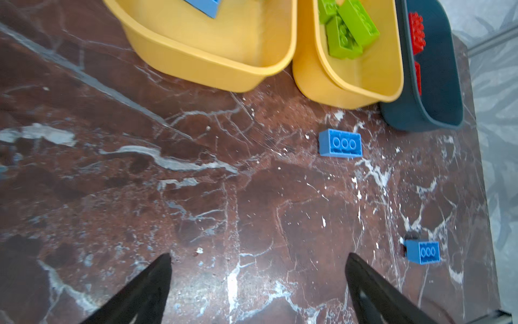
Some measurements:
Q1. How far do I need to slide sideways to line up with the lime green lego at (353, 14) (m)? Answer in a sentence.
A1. Compared with the fingertips, the lime green lego at (353, 14) sits off to the side by 0.143 m to the right.

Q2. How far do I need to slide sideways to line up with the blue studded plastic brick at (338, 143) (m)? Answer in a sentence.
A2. Compared with the fingertips, the blue studded plastic brick at (338, 143) sits off to the side by 0.116 m to the right.

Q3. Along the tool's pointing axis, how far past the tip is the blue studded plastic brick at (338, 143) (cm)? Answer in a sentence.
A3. Along where the gripper points, the separation between its tips and the blue studded plastic brick at (338, 143) is 17.5 cm.

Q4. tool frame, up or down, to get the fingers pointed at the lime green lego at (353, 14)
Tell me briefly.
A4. You'd move up.

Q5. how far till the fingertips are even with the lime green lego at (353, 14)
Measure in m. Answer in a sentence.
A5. The approach depth from the fingertips to the lime green lego at (353, 14) is about 0.263 m.

